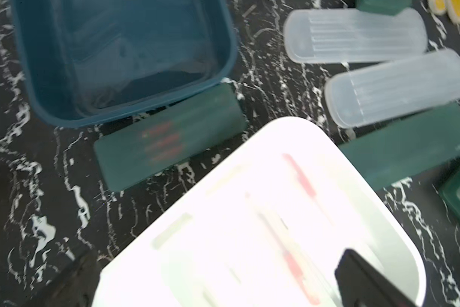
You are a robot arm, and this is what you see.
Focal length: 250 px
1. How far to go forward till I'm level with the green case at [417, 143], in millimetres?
238mm
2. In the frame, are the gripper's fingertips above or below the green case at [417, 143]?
Below
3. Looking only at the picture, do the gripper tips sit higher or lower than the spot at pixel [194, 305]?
Higher
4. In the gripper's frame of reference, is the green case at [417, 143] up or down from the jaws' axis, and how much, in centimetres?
Down: 9.7cm
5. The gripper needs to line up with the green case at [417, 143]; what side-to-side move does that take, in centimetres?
Right: 27.6cm
